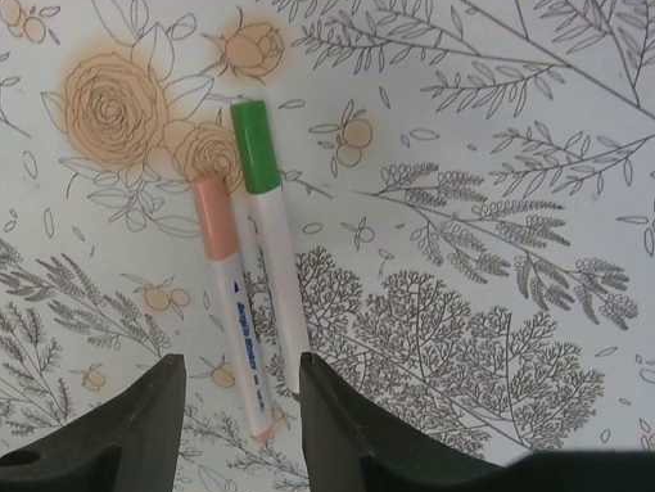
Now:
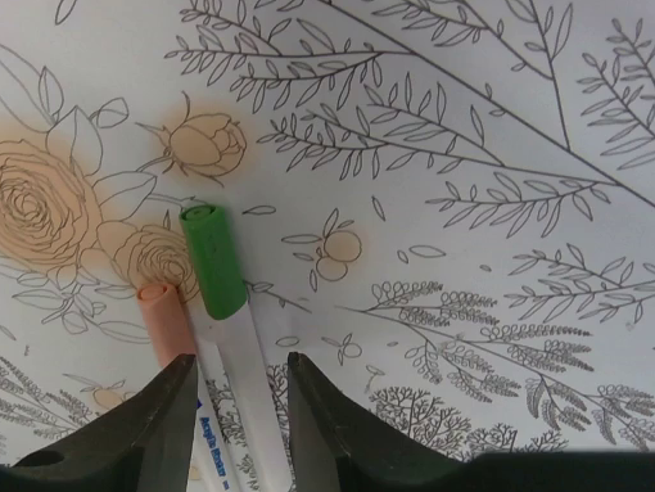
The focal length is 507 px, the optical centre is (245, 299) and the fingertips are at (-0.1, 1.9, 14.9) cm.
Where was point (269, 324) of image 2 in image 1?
[298, 212]
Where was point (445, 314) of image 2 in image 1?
[441, 193]
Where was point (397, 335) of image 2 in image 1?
[403, 217]
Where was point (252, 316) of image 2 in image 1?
[284, 204]
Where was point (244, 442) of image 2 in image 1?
[273, 340]
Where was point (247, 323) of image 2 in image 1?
[280, 211]
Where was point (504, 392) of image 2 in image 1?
[496, 271]
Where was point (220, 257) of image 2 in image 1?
[261, 141]
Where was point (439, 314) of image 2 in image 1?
[437, 193]
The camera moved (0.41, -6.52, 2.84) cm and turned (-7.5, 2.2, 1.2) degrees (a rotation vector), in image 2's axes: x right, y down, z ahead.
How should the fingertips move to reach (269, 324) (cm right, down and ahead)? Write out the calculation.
In image 1: (298, 212)
Lens distortion: small
Corrected for the turn = (298, 212) rotated by (7.5, -2.2, -1.2) degrees = (277, 141)
Shift in y = 141 - 324 = -183 px
Pixels from centre = 141 - 299 = -158 px
Depth = (focal length × move down - pixels from centre × move ahead) / shift = (507 × (-6.52) - (-158) × 2.84) / (-183) = (-3305.64 - (-448.72)) / (-183) = -2856.92 / (-183) = 15.6 cm
Right of the camera = (x - centre x) × depth / focal length = (269 - 245) × 15.6 / 507 = 0.7 cm
Down from the camera = (y - centre y) × depth / focal length = (324 - 299) × 15.6 / 507 = 0.8 cm
From the fingertips = (right, down, depth) - fingertips = (0.7, 0.8, 15.6) - (-0.1, 1.9, 14.9) = (0.8, -1.1, 0.7) cm
Between the fingers? maybe
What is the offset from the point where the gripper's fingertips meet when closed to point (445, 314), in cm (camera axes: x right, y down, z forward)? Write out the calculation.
In image 1: (441, 193)
Lens distortion: small
Corrected for the turn = (441, 193) rotated by (7.5, -2.2, -1.2) degrees = (423, 119)
Shift in y = 119 - 314 = -195 px
Pixels from centre = 119 - 299 = -180 px
Depth = (focal length × move down - pixels from centre × move ahead) / shift = (507 × (-6.52) - (-180) × 2.84) / (-195) = (-3305.64 - (-511.2)) / (-195) = -2794.44 / (-195) = 14.3 cm
Right of the camera = (x - centre x) × depth / focal length = (445 - 245) × 14.3 / 507 = 5.6 cm
Down from the camera = (y - centre y) × depth / focal length = (314 - 299) × 14.3 / 507 = 0.4 cm
From the fingertips = (right, down, depth) - fingertips = (5.6, 0.4, 14.3) - (-0.1, 1.9, 14.9) = (5.7, -1.5, -0.6) cm
Between the fingers? no
